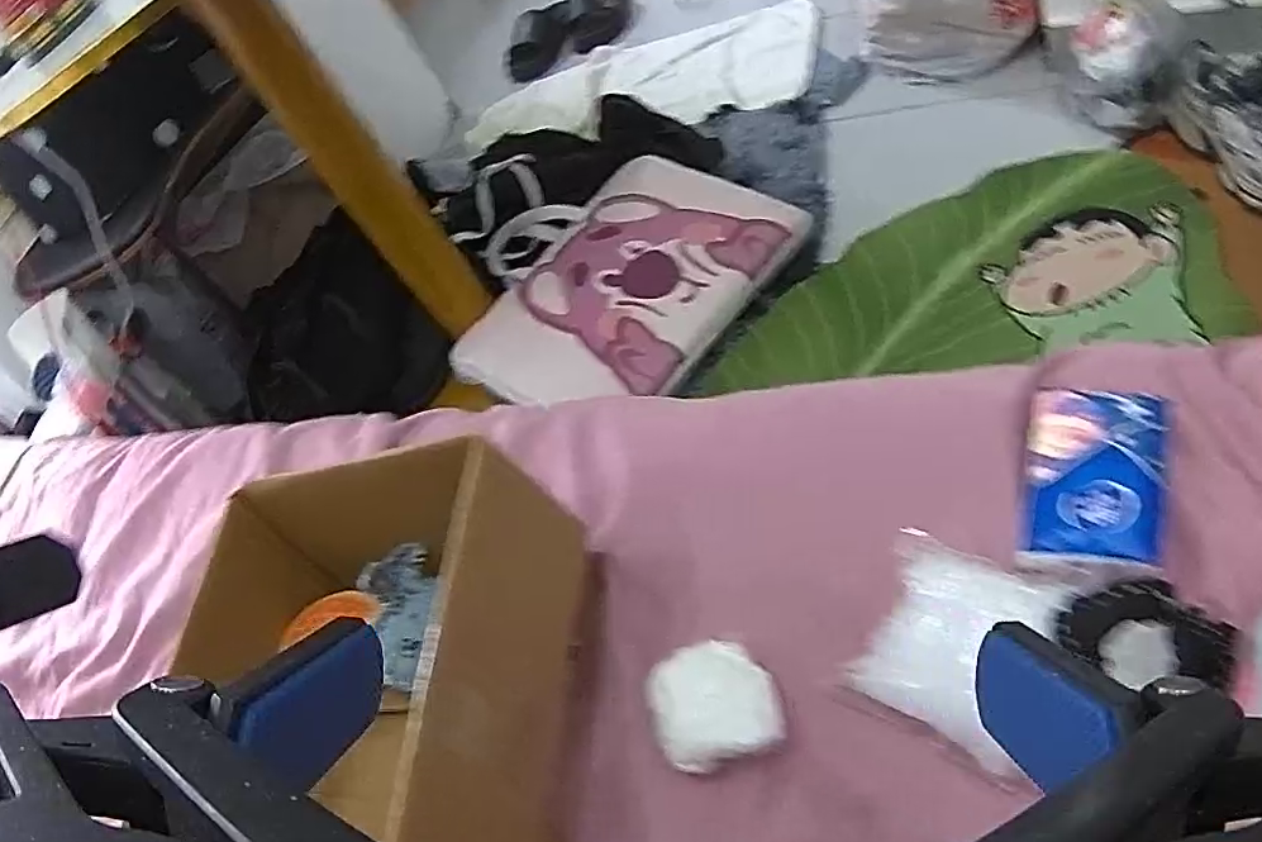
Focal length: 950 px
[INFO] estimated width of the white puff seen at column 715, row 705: 4.6 cm
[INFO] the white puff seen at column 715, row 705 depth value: 31.1 cm
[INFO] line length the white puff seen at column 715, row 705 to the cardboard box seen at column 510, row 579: 8.5 cm
